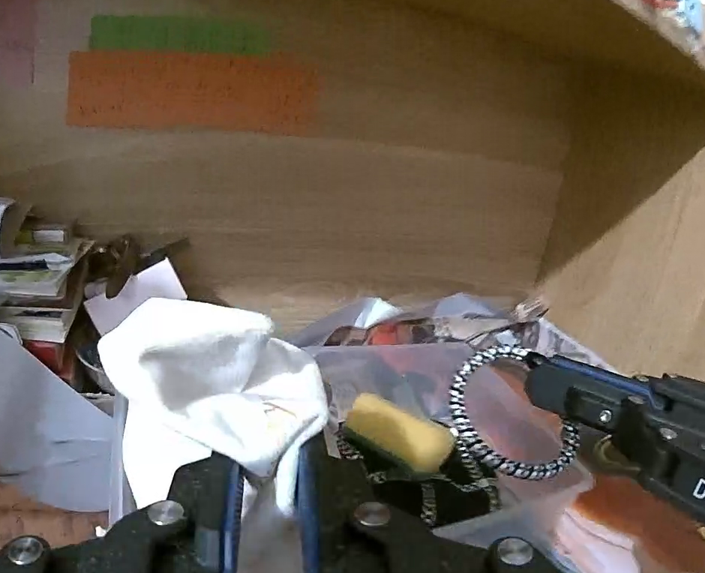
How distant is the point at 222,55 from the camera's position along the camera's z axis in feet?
1.041

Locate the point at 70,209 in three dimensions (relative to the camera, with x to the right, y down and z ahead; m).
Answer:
(-0.223, -0.065, 0.317)

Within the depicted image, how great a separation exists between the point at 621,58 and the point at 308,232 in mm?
337

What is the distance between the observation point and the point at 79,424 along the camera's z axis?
0.850ft

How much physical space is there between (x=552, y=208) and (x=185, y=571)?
548 mm

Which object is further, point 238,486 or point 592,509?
point 592,509

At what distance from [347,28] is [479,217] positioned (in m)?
0.240

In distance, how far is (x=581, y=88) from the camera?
0.455 metres

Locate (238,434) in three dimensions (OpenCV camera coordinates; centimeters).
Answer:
(-2.7, 3.6, 10.5)

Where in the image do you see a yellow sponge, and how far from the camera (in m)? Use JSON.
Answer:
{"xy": [394, 430], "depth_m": 0.255}

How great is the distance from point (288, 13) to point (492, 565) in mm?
374

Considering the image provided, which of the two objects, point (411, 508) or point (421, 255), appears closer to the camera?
point (411, 508)

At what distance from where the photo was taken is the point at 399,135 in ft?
1.336

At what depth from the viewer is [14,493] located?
0.566 ft

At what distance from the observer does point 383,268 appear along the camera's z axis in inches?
18.22

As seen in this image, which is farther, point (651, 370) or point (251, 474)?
point (651, 370)

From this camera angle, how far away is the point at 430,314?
1.666 feet

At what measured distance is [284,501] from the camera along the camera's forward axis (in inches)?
4.00

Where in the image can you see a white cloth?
[218,379]
